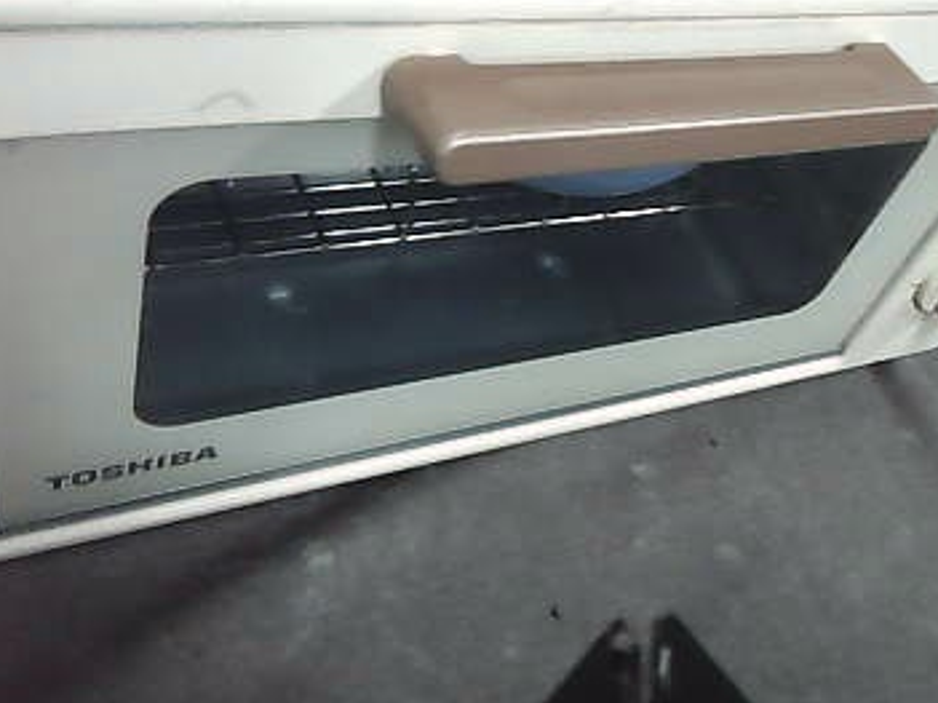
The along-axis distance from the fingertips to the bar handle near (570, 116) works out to 140 mm.
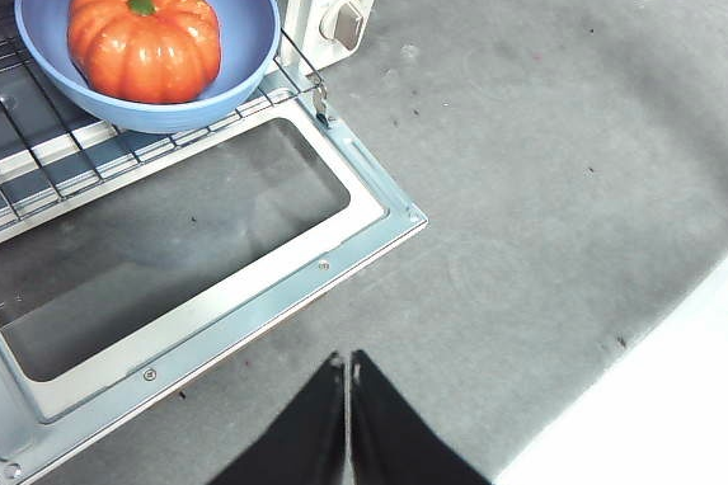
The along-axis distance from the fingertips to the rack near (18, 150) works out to 267 mm.
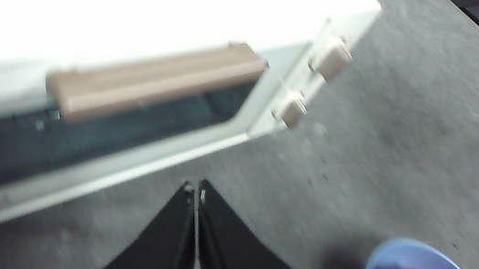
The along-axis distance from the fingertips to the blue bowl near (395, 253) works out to 212 mm.
